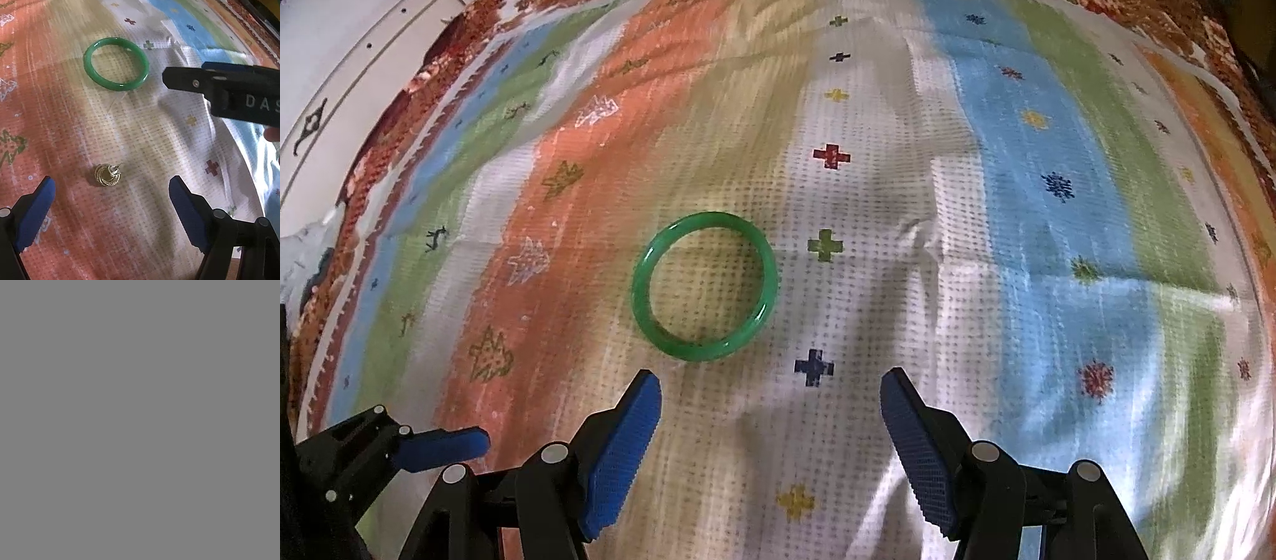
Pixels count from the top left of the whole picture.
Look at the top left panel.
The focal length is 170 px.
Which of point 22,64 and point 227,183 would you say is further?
point 227,183

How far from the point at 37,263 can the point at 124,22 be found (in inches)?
12.05

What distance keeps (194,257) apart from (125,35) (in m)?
0.275

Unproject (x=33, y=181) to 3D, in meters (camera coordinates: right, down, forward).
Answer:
(-0.084, 0.035, 0.116)

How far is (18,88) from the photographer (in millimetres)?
134

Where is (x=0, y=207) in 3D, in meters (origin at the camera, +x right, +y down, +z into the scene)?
(-0.108, 0.056, 0.096)

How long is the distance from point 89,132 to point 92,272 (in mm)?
125

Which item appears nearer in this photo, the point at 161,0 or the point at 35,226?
the point at 35,226

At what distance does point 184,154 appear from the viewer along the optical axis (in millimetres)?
175

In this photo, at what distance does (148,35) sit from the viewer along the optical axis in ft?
0.711

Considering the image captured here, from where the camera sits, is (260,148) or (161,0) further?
(161,0)

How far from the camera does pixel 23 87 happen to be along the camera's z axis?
0.449 ft

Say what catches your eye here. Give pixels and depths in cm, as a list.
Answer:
- gold earring (108,174): 14.1 cm

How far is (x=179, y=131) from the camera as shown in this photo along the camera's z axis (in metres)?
0.183

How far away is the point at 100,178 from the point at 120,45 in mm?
158

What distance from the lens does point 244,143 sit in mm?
221

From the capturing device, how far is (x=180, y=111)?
7.58 inches

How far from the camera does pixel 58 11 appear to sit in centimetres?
18.8
